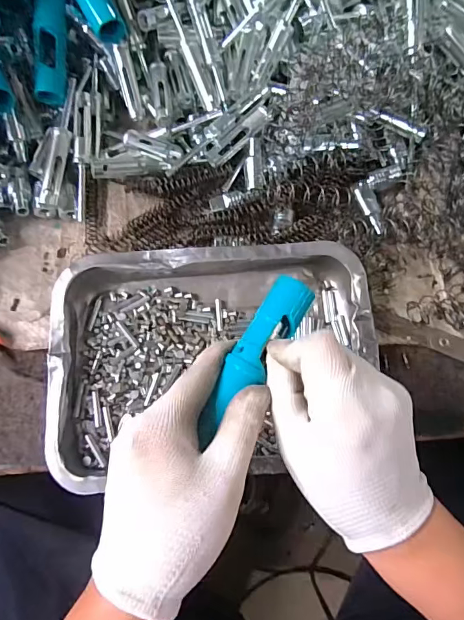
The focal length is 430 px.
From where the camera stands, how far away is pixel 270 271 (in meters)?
0.377

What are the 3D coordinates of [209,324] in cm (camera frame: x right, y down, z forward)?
(-1.9, 1.2, 37.7)

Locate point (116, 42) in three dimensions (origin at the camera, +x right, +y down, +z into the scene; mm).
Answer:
(-117, -274, 439)

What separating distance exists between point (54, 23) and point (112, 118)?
0.318 feet

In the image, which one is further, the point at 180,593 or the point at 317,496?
the point at 317,496

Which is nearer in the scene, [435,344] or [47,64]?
[435,344]

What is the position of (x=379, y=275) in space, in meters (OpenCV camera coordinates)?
(0.136, -0.032, 0.391)

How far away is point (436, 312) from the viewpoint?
37.3 centimetres

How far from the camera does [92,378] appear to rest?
36.2 cm

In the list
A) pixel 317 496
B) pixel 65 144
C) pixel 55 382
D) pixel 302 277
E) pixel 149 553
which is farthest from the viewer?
pixel 65 144

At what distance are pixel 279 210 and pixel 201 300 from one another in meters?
0.113

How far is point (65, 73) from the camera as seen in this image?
432 millimetres

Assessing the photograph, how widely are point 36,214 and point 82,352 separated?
16.0 centimetres

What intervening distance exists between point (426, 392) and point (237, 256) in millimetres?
195

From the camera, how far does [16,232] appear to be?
0.437 meters

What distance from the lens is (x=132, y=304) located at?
37.9 cm

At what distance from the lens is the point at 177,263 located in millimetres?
364

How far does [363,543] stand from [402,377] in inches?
6.16

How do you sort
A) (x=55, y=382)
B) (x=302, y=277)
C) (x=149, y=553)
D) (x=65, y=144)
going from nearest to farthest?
1. (x=149, y=553)
2. (x=55, y=382)
3. (x=302, y=277)
4. (x=65, y=144)

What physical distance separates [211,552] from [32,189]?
1.214 ft

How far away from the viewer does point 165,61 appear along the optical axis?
46.6 centimetres

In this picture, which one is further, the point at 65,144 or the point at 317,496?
the point at 65,144

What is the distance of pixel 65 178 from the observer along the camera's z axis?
43.0 cm
